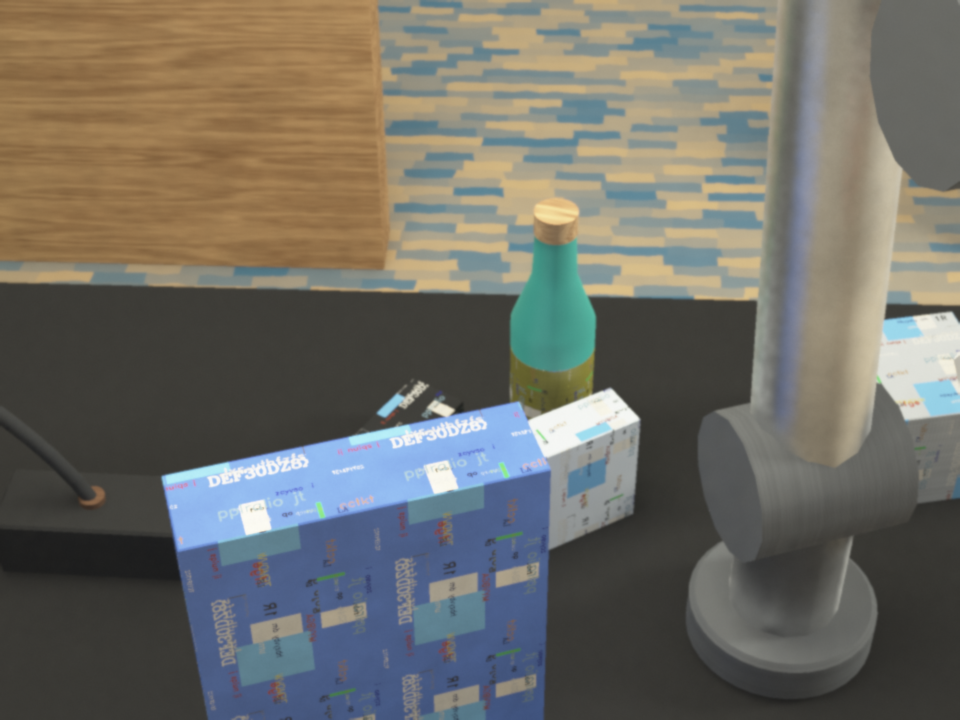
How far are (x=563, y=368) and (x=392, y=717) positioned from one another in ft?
1.070

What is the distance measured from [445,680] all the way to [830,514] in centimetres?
25.6

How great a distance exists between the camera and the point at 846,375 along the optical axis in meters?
0.925

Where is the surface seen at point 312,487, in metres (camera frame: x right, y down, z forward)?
(-0.082, 0.063, 0.796)

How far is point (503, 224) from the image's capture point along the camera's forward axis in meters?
2.563

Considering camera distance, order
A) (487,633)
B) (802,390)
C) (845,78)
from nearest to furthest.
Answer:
(845,78)
(487,633)
(802,390)

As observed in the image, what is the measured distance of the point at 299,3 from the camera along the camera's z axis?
218.1 cm

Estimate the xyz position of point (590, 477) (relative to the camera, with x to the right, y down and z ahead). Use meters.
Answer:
(0.078, 0.082, 1.139)

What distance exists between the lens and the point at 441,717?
0.909 metres

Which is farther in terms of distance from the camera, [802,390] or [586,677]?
[586,677]

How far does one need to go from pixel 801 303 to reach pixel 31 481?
22.42 inches

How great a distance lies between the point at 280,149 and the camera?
7.667ft

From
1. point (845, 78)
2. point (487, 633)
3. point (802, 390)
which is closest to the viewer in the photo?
point (845, 78)

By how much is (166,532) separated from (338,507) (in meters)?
0.363

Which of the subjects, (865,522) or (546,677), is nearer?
(865,522)

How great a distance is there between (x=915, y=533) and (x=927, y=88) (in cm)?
54.6

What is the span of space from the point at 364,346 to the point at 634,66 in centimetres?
171.0

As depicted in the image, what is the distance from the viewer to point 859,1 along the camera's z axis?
0.796m

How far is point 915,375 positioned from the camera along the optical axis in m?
1.171

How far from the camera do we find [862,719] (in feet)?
3.451

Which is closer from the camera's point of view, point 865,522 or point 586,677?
point 865,522

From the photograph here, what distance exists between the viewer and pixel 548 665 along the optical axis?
108.7 cm

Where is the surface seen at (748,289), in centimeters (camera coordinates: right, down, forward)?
(40.3, -10.6, 243.5)
